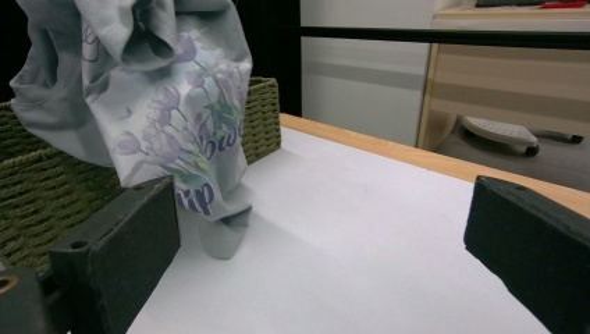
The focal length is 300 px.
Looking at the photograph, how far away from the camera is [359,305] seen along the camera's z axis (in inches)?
10.09

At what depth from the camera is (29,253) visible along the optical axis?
0.30 m

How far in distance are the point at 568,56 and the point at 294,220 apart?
123.8 cm

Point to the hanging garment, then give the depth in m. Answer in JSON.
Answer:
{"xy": [167, 105], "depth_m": 0.242}

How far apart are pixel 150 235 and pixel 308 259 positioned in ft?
0.81

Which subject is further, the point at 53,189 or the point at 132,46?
the point at 53,189

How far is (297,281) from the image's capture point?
282mm

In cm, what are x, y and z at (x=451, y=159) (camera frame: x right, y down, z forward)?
(25.4, -1.2, 48.8)

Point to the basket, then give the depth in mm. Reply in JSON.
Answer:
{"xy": [42, 188], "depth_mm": 288}

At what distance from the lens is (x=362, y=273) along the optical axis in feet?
0.93

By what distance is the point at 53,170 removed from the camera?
0.29 metres

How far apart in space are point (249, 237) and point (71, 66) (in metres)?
0.24

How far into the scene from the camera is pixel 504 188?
0.274ft

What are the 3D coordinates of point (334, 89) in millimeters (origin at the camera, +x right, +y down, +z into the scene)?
(220, -422, 1658)

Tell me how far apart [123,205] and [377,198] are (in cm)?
34.6

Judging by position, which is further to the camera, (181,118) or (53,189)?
(53,189)

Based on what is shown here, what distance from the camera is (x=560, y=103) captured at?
1.11 meters

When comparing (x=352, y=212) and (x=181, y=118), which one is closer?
(x=181, y=118)

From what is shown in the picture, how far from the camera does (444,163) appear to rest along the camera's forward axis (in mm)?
473
